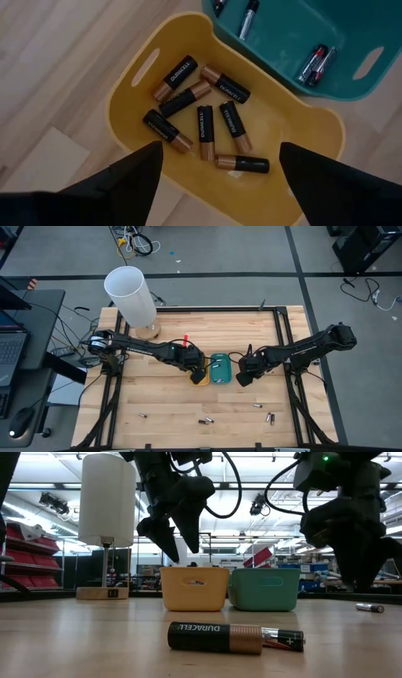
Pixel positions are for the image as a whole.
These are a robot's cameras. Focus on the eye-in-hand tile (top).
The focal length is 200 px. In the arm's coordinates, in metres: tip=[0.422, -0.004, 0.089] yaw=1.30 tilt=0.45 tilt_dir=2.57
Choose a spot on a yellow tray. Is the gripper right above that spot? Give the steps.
Yellow tray: pixel (125, 107)
Spot straight below the gripper: (203, 142)
Offset right in the image: about -0.059 m
Offset up in the image: about 0.027 m
Image right, in the arm's axes = (cos(yaw), sin(yaw)) = (cos(1.30), sin(1.30)) = (0.267, 0.964)
Image up, in the arm's axes = (-sin(yaw), cos(yaw)) = (-0.964, 0.267)
Move = offset right * image right + offset up * image up = -0.059 * (0.267, 0.964) + 0.027 * (-0.964, 0.267) = (-0.042, -0.050) m
Goal = tip + move = (0.422, -0.004) + (-0.042, -0.050) = (0.380, -0.054) m
Length of the move = sqrt((-0.042)^2 + (-0.050)^2) = 0.065 m
Lined up (within 0.02 m)? 0.065 >= 0.02, so no
